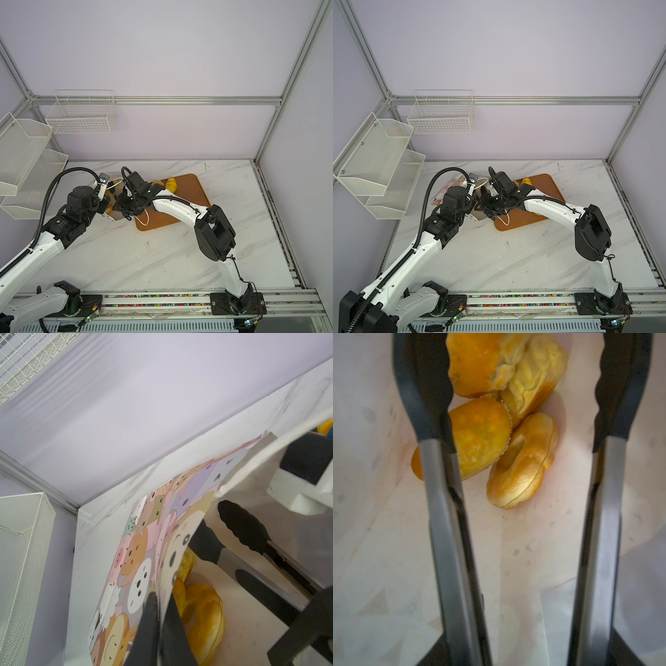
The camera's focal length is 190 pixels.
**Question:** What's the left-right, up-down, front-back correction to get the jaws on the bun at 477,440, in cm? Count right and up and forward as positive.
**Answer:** (-3.9, 5.5, 9.6)

